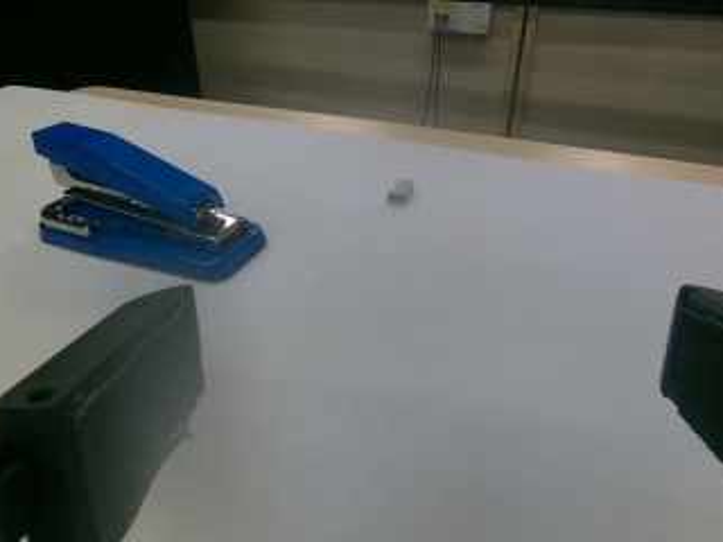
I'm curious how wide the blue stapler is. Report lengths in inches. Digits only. 2.4
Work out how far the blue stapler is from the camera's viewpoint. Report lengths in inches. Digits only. 10.6
